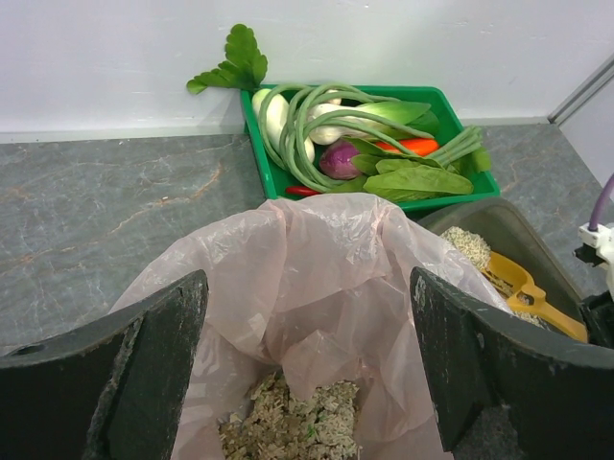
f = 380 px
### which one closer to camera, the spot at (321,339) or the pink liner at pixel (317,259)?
The pink liner at pixel (317,259).

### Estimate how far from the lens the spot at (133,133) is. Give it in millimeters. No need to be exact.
548 mm.

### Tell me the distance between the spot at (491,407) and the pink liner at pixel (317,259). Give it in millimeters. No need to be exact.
157 mm.

